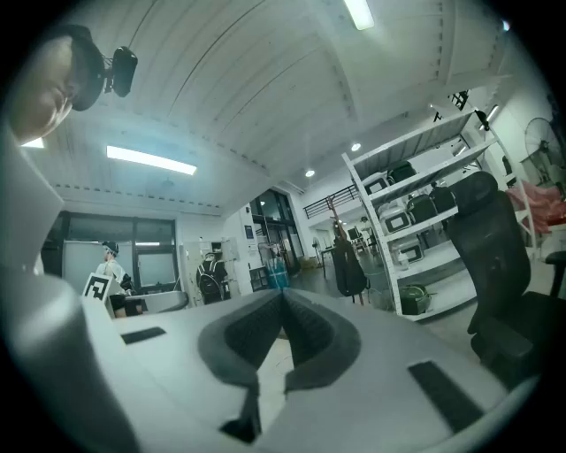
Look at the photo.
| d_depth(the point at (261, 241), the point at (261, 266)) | 0.85 m |
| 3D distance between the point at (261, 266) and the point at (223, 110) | 3.98 m |
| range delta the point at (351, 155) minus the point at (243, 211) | 1.39 m |
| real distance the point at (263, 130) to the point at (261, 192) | 1.42 m |
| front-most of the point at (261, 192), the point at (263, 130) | the point at (263, 130) |
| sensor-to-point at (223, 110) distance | 1.23 m |
